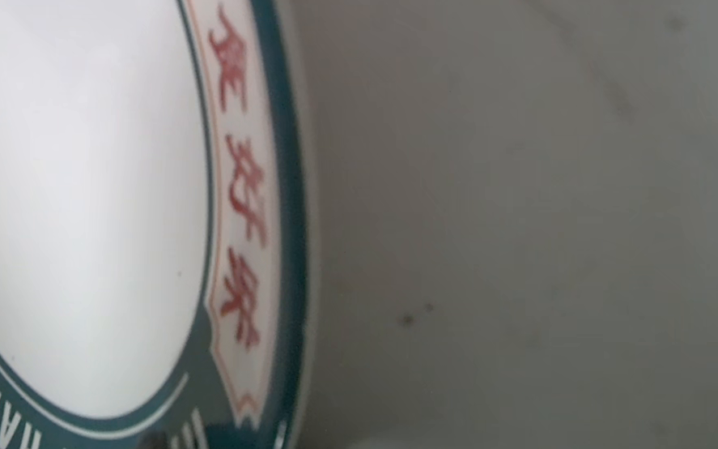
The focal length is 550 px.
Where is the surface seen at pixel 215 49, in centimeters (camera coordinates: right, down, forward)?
(-1.9, -2.2, 6.9)

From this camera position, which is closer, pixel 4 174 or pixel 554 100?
pixel 554 100

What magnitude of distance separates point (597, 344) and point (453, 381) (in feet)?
0.06

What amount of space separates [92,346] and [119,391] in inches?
0.45

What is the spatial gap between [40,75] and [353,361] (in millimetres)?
80

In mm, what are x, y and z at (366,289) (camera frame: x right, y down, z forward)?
(0, 8, 82)

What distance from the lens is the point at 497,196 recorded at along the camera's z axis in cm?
6.9

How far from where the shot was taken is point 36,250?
0.12 meters

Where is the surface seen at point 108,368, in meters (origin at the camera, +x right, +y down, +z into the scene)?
(-0.054, 0.030, 0.113)

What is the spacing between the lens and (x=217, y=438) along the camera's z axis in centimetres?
8.5

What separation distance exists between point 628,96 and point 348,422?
5.7 centimetres

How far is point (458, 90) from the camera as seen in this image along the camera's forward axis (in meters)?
0.07

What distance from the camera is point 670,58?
58 mm

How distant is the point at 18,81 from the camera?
0.343 ft

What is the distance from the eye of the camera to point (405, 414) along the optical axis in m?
0.09

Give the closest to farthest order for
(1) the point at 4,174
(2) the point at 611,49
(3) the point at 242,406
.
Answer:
(2) the point at 611,49
(3) the point at 242,406
(1) the point at 4,174

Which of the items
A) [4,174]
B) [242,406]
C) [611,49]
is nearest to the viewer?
[611,49]

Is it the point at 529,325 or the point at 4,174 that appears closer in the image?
the point at 529,325

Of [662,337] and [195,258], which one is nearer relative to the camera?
[662,337]

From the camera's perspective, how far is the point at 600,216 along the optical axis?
0.214 feet

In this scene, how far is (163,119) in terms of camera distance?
0.08 meters

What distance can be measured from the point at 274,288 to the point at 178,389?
38 mm

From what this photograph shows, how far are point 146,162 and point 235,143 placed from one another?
27 millimetres
